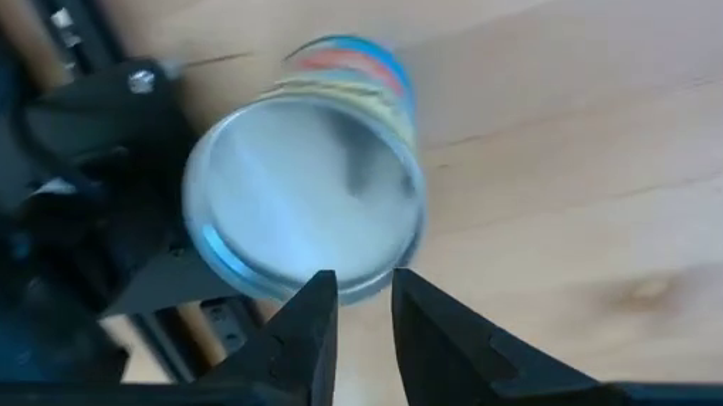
horizontal and vertical gripper correction for the can = Left: 0.02 meters / up: 0.01 meters
fingertips to the can along approach axis = 0.03 meters
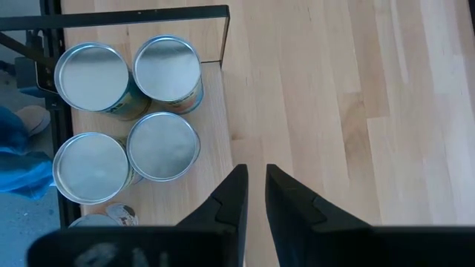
fingertips to the grey-topped can at x=164, y=145 along approach axis = 0.12 meters
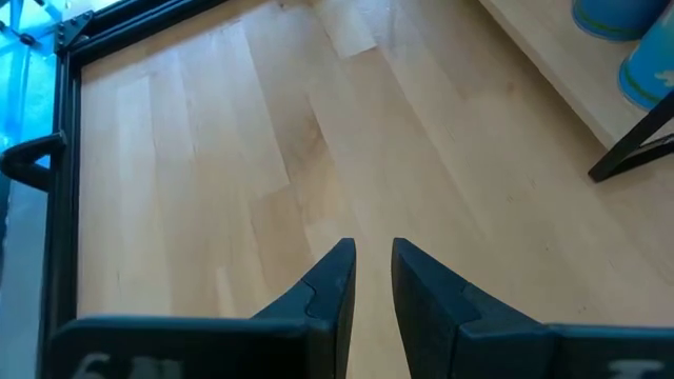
fingertips to the small can at x=616, y=20 along approach axis = 0.19 meters
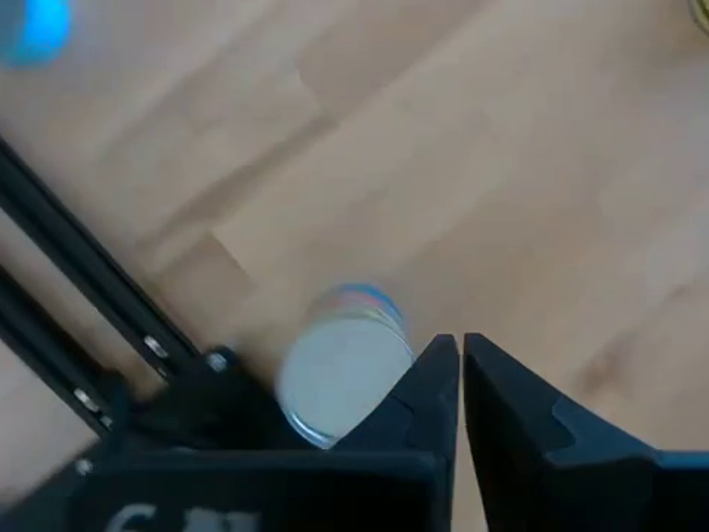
fingertips to the can at x=350, y=356 along approach axis = 0.10 meters
